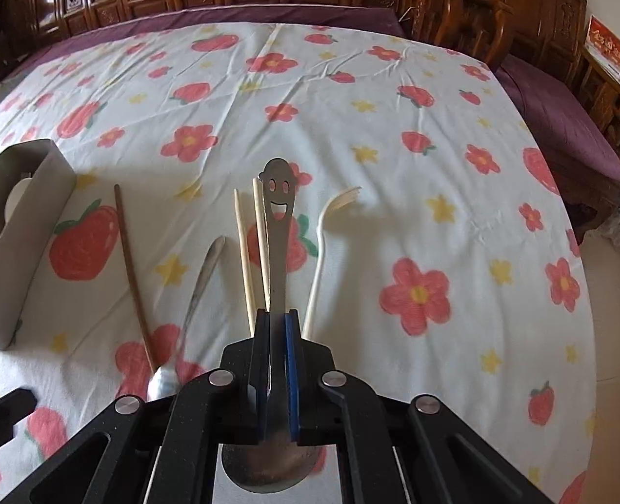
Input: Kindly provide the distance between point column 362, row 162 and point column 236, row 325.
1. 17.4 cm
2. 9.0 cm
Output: 1
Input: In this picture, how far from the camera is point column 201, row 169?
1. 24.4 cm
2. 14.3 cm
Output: 1
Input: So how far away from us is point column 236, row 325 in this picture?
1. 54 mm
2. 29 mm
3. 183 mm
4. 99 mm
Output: 3
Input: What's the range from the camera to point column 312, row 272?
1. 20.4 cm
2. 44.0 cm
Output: 1
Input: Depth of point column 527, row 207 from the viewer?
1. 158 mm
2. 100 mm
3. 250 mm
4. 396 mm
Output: 3
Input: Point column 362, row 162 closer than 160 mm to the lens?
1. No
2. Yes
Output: 1
